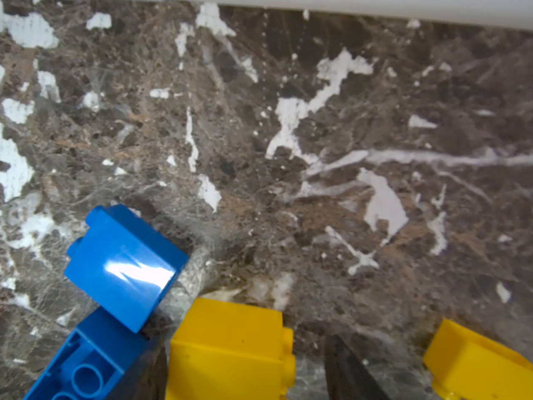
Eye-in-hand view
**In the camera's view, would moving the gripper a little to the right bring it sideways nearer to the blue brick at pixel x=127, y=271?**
No.

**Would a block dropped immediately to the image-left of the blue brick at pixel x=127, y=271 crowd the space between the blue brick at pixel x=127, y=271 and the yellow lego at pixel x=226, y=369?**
No.

